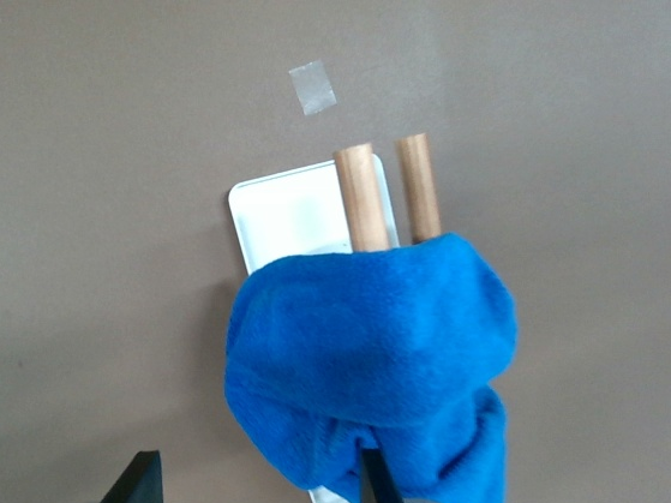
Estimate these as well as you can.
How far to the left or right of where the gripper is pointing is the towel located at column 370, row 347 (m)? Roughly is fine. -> right: 0.04 m
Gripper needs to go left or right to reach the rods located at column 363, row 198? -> right
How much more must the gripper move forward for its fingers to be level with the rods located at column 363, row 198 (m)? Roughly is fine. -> about 0.02 m
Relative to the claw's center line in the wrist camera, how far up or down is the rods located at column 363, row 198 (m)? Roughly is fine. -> up: 0.10 m
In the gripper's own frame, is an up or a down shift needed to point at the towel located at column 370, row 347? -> up
